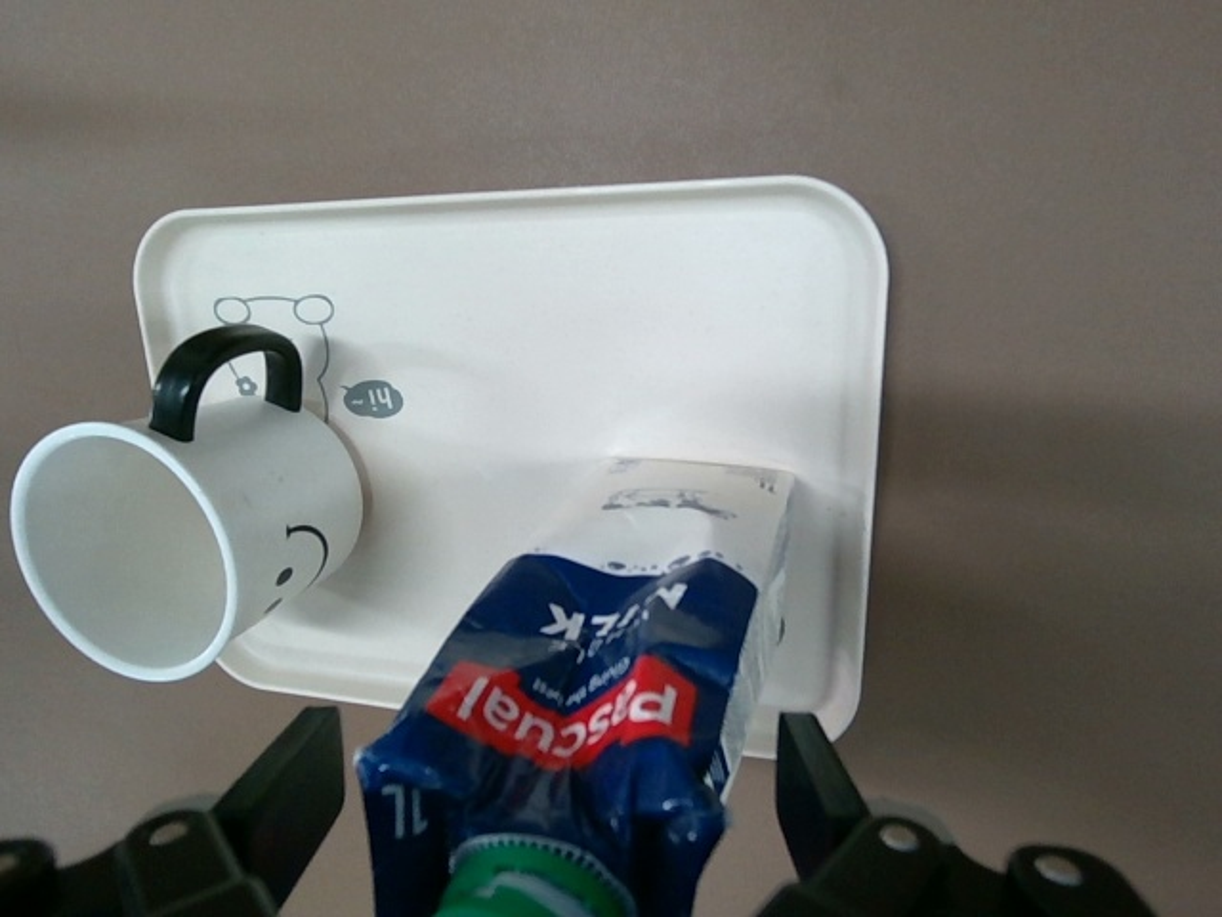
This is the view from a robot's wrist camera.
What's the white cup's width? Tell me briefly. Roughly 7.9 cm.
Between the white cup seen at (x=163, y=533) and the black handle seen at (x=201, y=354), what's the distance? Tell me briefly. Just about 9.5 cm.
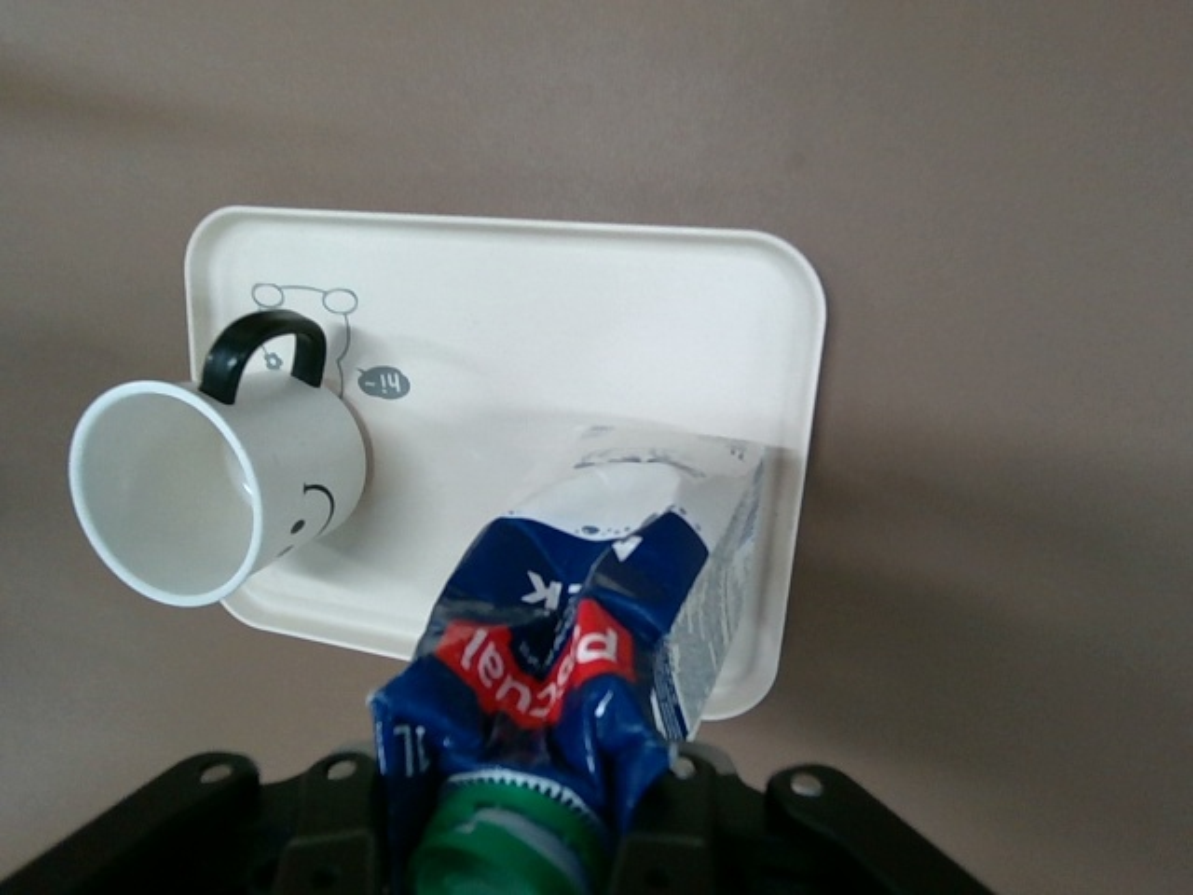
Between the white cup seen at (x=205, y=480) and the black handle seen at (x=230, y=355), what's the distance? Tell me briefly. Just about 9.0 cm.
